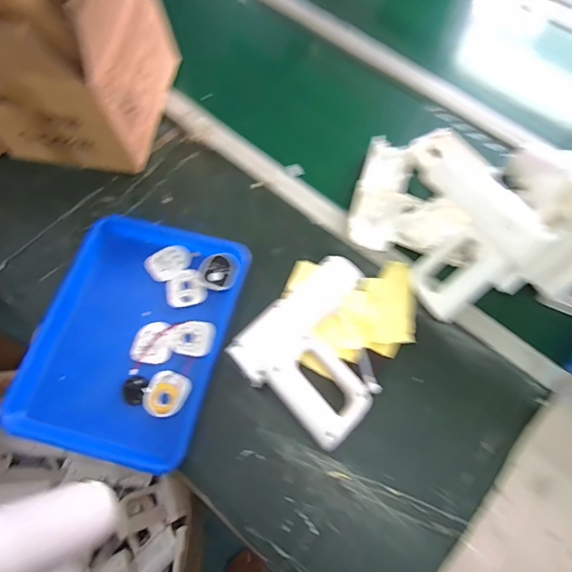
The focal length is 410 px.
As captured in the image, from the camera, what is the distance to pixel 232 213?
0.697 meters

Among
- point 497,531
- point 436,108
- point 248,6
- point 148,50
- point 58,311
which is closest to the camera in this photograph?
point 497,531

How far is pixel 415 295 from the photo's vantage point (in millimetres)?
617

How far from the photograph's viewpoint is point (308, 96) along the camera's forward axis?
43.79 inches

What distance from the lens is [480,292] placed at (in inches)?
22.68

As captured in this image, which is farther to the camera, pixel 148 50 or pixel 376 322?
pixel 148 50

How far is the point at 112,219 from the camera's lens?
2.229ft

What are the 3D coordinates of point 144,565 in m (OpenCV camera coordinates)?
(-0.359, 0.709, 1.067)

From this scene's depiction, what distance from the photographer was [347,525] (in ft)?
1.717

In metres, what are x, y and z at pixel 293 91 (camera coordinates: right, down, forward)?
(0.021, -0.518, 1.102)

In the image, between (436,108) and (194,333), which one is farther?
(436,108)

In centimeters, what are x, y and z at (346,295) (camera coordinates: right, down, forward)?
(9.0, 1.4, 61.1)

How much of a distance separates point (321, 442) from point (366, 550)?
143 mm

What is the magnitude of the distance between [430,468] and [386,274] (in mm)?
277

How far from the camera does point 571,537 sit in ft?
1.649

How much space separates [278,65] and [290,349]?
825mm

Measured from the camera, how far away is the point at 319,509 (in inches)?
20.79

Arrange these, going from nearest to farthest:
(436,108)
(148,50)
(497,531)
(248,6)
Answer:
(497,531), (148,50), (248,6), (436,108)

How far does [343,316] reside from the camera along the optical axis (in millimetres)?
600

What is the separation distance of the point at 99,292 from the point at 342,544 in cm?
49.0

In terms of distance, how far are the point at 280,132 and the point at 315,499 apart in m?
0.913

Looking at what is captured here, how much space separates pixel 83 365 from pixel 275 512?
0.340 meters

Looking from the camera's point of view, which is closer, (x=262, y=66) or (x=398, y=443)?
(x=398, y=443)
